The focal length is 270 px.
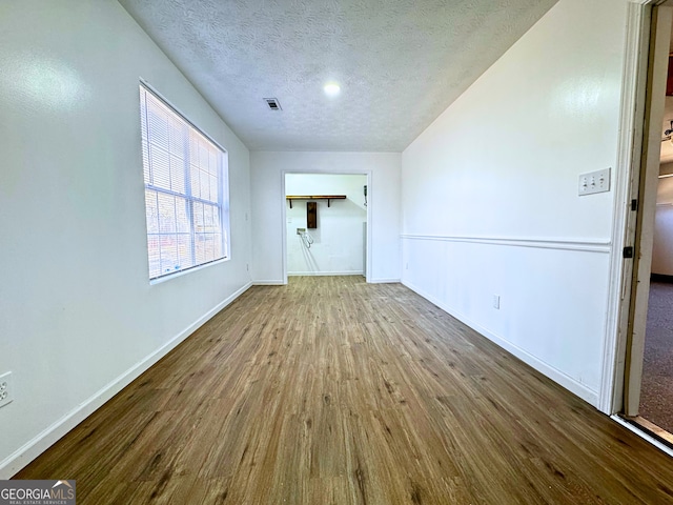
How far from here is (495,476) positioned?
1.03m

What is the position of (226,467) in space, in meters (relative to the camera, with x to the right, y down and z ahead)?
(-0.44, 0.86, 1.07)

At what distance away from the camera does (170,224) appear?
233 cm

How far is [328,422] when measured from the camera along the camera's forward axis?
1.33 meters

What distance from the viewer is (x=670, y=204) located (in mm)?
5055

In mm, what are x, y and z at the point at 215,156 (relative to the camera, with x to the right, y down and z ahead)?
(-1568, -1243, 3449)

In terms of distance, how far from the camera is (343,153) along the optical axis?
190 inches

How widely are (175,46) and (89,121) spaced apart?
1.07 metres

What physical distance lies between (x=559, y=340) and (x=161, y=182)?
10.1ft

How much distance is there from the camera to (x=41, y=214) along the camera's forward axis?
1163 millimetres

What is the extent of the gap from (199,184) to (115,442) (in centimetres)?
241

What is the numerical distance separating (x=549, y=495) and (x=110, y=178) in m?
2.54

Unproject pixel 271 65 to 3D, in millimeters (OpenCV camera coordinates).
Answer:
(-548, -1581, 2262)

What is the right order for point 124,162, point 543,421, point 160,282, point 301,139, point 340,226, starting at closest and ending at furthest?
point 543,421, point 124,162, point 160,282, point 301,139, point 340,226

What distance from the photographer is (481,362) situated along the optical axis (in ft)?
6.40

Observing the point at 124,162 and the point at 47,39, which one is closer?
the point at 47,39

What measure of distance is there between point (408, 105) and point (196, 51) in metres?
2.15

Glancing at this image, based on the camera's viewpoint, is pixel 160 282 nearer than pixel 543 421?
No

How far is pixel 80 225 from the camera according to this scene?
1.36 metres

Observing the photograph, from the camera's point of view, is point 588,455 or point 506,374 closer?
point 588,455

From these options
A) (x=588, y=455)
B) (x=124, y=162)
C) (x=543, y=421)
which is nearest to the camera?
(x=588, y=455)

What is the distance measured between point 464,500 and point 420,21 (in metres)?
2.58

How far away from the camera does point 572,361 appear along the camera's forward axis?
5.19 feet
